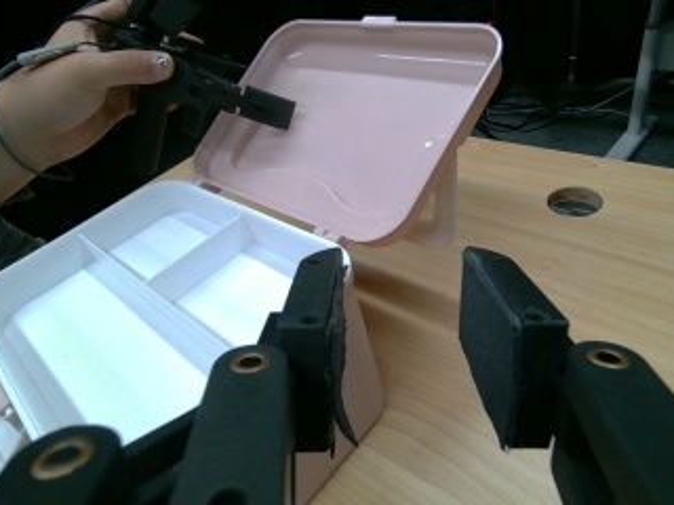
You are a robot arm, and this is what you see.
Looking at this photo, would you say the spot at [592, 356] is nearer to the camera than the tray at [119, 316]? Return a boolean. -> True
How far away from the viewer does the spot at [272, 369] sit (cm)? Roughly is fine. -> I'd estimate 7 cm.
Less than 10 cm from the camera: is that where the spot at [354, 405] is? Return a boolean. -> False
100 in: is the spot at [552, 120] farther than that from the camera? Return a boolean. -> False
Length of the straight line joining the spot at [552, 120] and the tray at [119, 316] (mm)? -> About 1947 mm, straight-line.
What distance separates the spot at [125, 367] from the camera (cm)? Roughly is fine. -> 26 cm from the camera.
